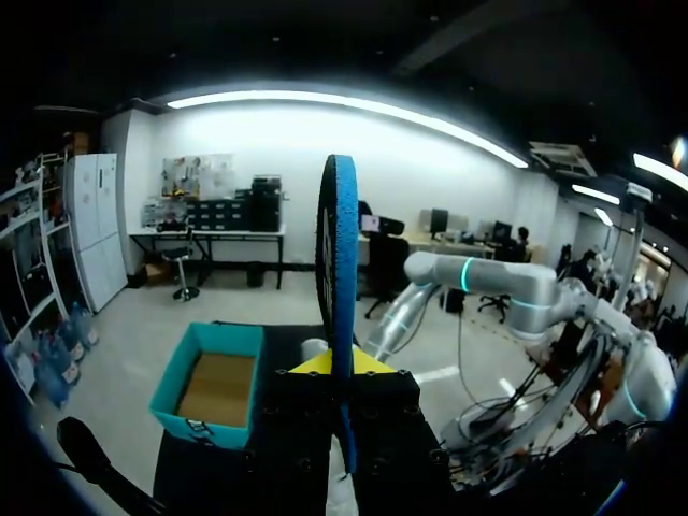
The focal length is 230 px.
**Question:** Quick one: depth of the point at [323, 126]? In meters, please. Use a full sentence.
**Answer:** Relative to the camera, the point at [323, 126] sits at a depth of 2.725 meters.

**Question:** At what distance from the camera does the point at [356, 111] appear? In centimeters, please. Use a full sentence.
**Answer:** From where the picture was taken, the point at [356, 111] is about 273.2 centimeters away.

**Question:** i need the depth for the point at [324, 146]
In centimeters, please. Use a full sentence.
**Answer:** The point at [324, 146] lies at roughly 282.5 centimeters from the camera.

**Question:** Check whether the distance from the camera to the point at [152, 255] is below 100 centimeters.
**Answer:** No

